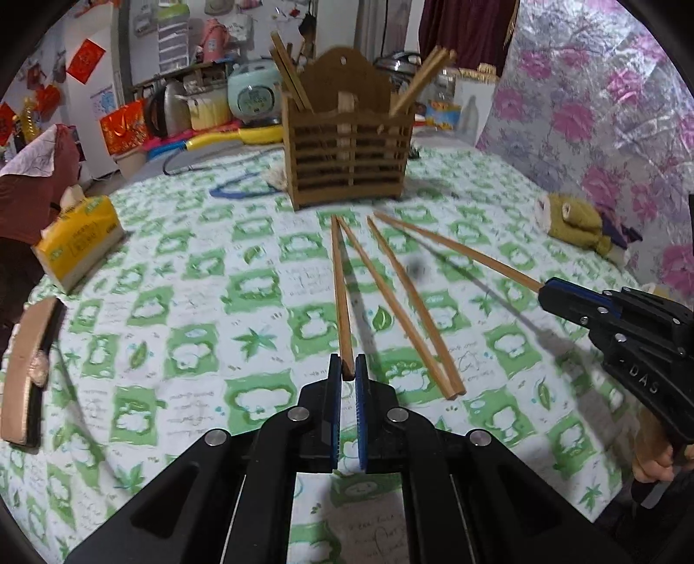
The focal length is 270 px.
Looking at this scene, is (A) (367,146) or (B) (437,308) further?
(A) (367,146)

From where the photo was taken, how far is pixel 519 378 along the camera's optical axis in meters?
0.159

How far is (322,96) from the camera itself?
250mm

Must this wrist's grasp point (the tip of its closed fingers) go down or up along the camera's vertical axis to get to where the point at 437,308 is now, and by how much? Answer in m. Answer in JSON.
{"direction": "up", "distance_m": 0.024}

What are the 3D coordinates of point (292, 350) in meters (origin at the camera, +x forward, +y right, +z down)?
(0.170, -0.036, 0.036)

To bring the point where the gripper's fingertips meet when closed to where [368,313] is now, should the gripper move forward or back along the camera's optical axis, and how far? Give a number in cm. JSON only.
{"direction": "forward", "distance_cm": 6.6}

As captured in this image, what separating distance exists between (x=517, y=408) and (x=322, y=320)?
15.3 cm

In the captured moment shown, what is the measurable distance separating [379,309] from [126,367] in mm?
201

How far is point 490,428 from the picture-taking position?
135 mm

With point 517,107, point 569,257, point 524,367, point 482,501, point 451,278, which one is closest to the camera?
point 482,501

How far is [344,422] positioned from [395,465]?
0.079 metres

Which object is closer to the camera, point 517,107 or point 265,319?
point 265,319

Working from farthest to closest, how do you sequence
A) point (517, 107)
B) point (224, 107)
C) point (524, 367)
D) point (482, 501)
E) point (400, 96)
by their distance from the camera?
point (224, 107)
point (517, 107)
point (400, 96)
point (524, 367)
point (482, 501)

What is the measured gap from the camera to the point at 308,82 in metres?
0.233

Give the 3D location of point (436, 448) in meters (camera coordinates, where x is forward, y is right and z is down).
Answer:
(0.062, 0.024, 0.042)

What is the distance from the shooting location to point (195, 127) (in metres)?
0.688

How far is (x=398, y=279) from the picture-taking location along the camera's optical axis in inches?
8.80

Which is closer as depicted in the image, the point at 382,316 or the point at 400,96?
the point at 382,316

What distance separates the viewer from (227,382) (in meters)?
0.149

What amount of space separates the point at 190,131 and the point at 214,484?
104.7cm

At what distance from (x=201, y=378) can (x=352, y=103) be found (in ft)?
0.935

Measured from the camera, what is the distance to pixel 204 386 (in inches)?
5.68

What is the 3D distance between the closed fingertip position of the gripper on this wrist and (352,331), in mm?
55

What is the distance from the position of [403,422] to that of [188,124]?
107.9 cm

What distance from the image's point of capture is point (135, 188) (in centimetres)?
38.4

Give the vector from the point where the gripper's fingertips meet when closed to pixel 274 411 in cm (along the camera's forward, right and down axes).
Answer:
(0.9, -4.3, 3.2)

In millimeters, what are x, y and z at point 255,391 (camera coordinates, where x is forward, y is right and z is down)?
(147, -56, 58)
